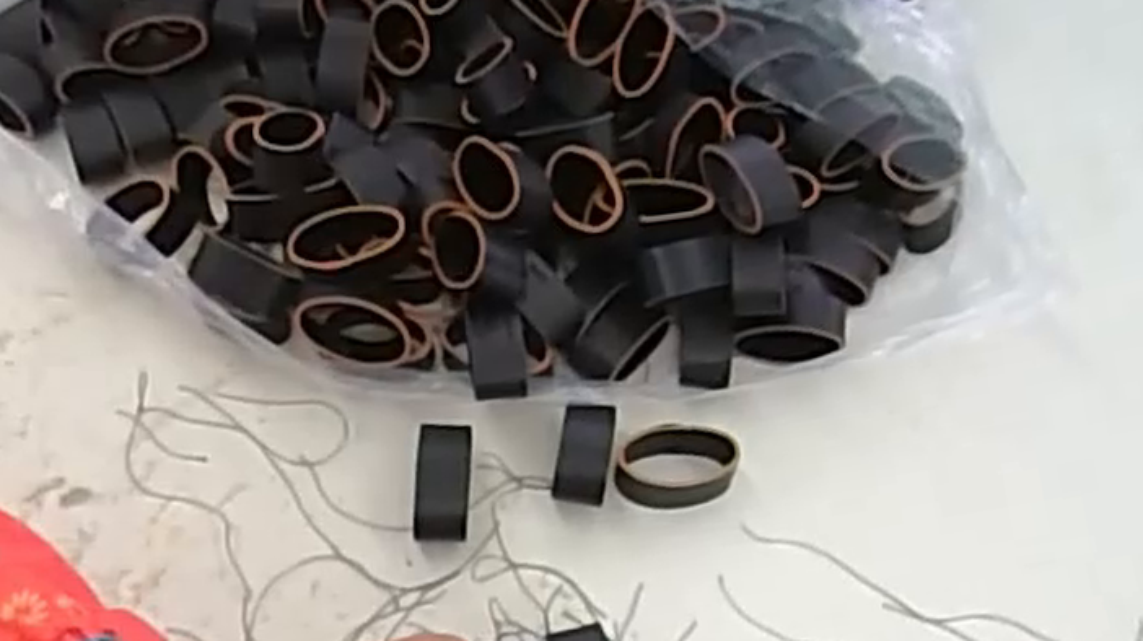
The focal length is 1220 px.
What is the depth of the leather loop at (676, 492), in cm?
41.3
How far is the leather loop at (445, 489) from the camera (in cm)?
40.1
